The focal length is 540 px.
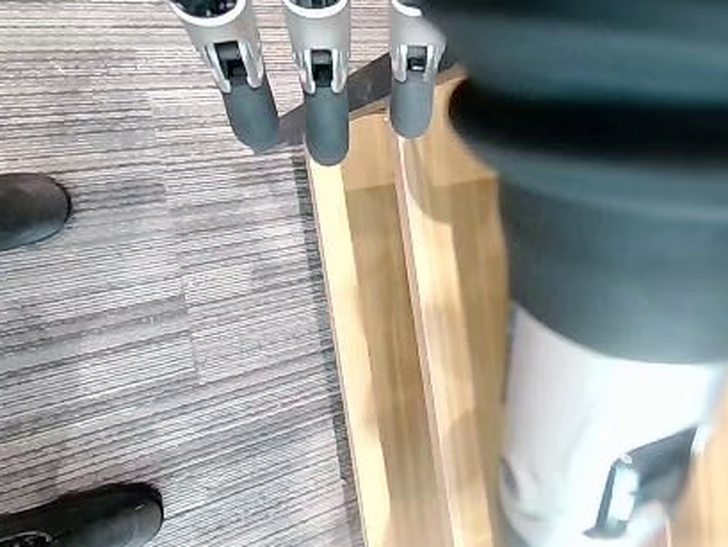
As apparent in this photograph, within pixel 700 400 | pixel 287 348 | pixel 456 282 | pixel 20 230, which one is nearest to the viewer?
pixel 700 400

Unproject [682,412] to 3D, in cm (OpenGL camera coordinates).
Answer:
(3.9, -1.7, -6.8)

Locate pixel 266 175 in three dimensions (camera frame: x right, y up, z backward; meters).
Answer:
(-0.102, 0.103, -0.549)

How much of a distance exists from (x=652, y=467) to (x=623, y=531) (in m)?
0.022

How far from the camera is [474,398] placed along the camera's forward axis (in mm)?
333

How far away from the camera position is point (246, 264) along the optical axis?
553 millimetres

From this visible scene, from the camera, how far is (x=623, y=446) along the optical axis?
7.1cm

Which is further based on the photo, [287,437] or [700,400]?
[287,437]

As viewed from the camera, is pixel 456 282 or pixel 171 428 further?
pixel 171 428

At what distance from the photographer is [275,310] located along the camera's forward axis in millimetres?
573

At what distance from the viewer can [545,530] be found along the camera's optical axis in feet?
0.301

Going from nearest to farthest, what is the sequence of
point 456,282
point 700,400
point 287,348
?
point 700,400 < point 456,282 < point 287,348

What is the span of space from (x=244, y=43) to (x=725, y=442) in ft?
0.688

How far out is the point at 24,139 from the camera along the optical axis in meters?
0.453

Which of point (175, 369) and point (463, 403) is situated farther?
point (175, 369)

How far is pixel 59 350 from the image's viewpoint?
0.488 meters

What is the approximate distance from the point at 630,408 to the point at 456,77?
4.91 inches

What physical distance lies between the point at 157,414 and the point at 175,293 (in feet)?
0.393

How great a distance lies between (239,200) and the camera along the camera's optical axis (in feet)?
1.772

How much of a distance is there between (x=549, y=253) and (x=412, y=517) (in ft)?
1.773

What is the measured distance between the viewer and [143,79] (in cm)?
48.7

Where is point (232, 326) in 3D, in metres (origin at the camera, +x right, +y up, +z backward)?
(-0.136, -0.054, -0.555)

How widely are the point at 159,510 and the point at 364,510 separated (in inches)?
7.75
